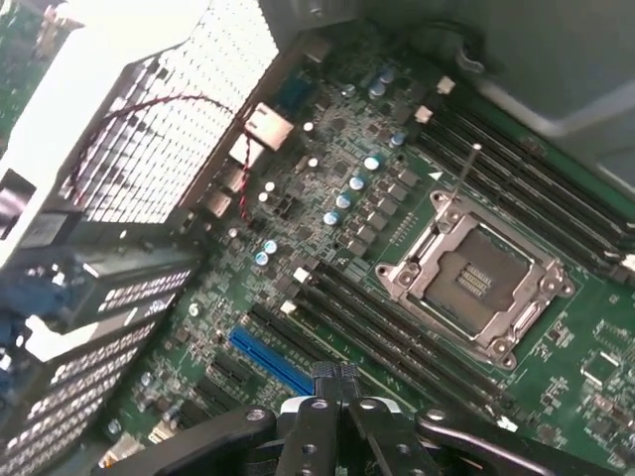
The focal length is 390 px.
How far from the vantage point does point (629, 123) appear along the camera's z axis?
6.96 inches

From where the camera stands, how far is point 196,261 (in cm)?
24.1

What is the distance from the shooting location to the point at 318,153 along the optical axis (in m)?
0.243

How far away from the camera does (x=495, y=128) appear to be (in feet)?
0.751

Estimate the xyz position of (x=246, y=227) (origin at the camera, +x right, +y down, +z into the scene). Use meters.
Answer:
(-0.044, -0.010, 0.249)

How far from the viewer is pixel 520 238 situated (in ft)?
0.761

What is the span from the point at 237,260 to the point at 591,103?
8.21 inches

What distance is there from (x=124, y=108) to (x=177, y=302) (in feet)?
0.509

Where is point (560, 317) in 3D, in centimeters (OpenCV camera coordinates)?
(14.7, 4.5, 23.3)

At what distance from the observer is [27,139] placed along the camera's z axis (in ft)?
0.333

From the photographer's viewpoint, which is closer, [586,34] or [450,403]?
[586,34]

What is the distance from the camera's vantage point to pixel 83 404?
0.222 metres

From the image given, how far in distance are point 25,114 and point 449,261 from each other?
211mm

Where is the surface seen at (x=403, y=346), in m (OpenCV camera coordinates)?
(0.053, 0.063, 0.238)

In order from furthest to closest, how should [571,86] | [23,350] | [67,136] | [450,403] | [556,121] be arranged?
1. [450,403]
2. [556,121]
3. [571,86]
4. [23,350]
5. [67,136]

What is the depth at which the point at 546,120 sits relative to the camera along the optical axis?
8.74 inches

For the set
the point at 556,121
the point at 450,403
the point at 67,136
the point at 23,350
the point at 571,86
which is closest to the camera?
the point at 67,136

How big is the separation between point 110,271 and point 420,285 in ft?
0.543

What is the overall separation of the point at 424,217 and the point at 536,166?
7.1cm

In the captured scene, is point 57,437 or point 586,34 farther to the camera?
point 57,437

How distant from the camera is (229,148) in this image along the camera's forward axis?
0.722 feet

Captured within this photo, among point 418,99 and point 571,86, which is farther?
point 418,99

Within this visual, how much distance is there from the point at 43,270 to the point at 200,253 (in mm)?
112
